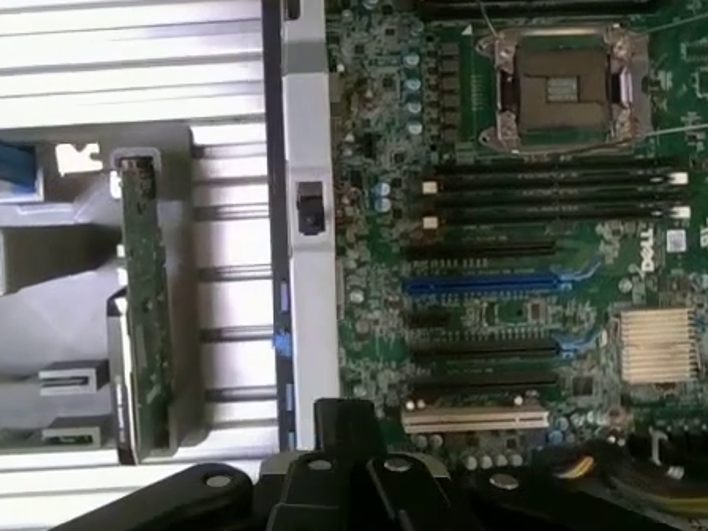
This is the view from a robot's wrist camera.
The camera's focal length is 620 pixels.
Is it the case that the spot at pixel x=653, y=481 is closer to the camera than the spot at pixel x=539, y=101?
Answer:
Yes.
